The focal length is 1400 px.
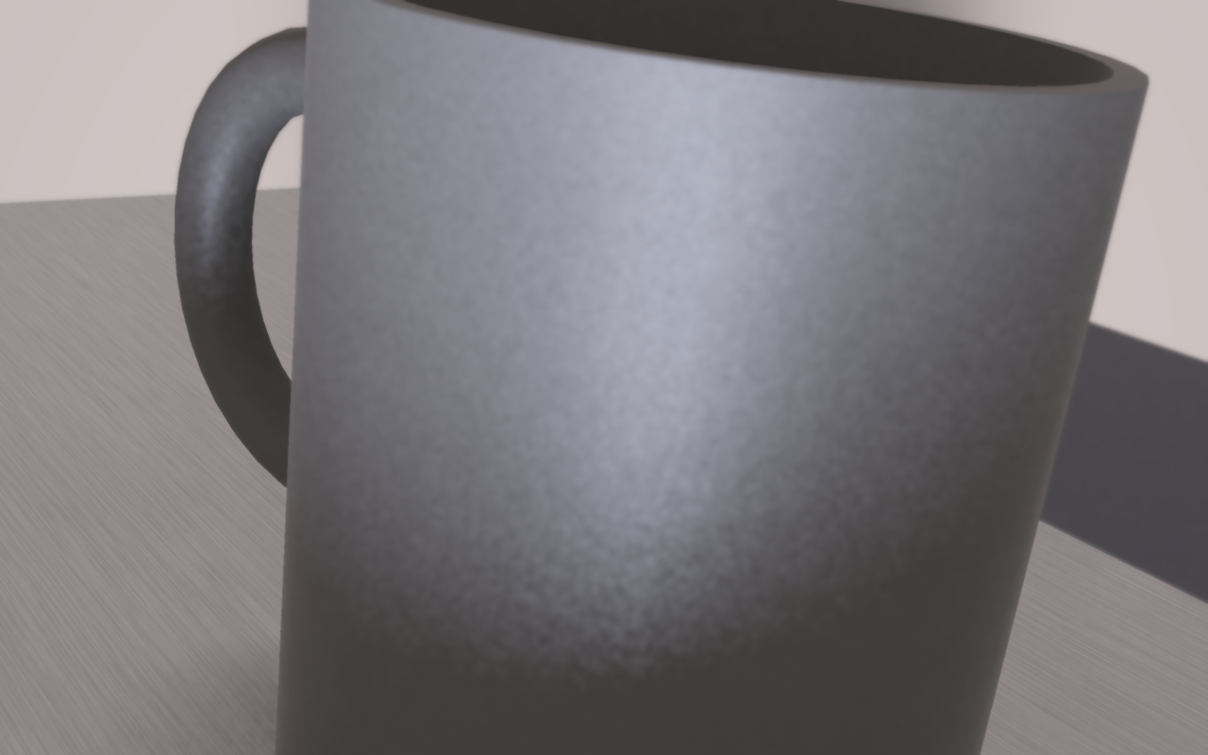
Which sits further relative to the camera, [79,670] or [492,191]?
[79,670]

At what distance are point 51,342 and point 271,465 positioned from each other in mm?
106

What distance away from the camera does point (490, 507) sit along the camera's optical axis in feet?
0.367

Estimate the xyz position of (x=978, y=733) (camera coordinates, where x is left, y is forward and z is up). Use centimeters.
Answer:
(-3.7, 13.7, -3.5)

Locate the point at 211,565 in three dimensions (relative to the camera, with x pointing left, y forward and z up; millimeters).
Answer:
(54, 193, -26)

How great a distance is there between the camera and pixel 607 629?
112 millimetres

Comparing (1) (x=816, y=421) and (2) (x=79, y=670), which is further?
(2) (x=79, y=670)

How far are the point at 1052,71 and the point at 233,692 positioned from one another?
0.115 meters

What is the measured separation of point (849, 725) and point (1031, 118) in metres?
0.052

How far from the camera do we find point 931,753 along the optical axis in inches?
5.03

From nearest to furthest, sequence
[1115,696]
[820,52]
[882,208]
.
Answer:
[882,208]
[820,52]
[1115,696]

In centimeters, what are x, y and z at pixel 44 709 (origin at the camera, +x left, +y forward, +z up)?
(6.3, 15.8, -3.7)

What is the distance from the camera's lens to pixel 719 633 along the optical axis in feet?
0.368

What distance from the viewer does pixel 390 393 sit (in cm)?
11.5

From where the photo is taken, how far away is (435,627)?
118 mm

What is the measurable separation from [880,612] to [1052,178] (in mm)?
37

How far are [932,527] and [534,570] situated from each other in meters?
0.033

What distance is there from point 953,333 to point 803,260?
0.049 feet

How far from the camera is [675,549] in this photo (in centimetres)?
10.9

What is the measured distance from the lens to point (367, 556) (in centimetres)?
12.2

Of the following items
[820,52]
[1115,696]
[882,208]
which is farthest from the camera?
[1115,696]

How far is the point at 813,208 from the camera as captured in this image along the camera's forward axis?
3.94 inches
